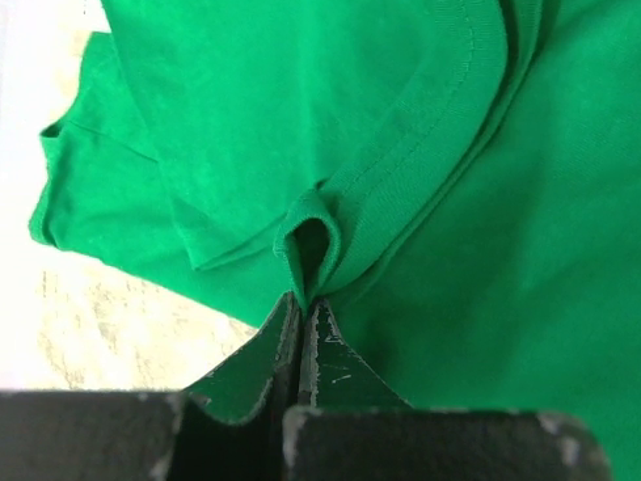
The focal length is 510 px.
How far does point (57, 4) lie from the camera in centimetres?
30.9

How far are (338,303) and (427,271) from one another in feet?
0.106

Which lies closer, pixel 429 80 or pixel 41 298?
pixel 429 80

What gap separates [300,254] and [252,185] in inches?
3.02

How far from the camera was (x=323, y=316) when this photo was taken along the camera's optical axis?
0.126 metres

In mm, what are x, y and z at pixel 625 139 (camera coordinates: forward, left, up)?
(143, -87, 29)

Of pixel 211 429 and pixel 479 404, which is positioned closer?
pixel 211 429

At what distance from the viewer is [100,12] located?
289mm

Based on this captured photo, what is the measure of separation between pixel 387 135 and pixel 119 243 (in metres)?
0.167

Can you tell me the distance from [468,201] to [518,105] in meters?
0.033

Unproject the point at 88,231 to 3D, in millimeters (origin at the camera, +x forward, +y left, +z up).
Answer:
(278, 125, 5)

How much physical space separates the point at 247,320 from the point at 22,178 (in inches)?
7.56

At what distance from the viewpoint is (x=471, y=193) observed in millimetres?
165

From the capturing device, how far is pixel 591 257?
15.2cm

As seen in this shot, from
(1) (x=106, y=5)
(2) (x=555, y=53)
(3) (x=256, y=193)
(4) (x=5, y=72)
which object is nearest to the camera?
(2) (x=555, y=53)

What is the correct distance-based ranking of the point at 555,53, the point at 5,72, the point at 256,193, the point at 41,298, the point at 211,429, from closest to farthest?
the point at 211,429, the point at 555,53, the point at 256,193, the point at 5,72, the point at 41,298

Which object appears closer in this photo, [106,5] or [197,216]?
[197,216]

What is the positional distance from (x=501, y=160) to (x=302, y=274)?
7.2cm

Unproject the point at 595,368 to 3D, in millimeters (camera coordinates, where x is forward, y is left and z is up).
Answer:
(152, -83, -39)

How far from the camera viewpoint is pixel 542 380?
16.0cm

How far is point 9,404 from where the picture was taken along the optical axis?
0.033 meters

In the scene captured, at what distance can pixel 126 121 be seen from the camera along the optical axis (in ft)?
0.851

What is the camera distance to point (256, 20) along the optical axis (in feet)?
0.726
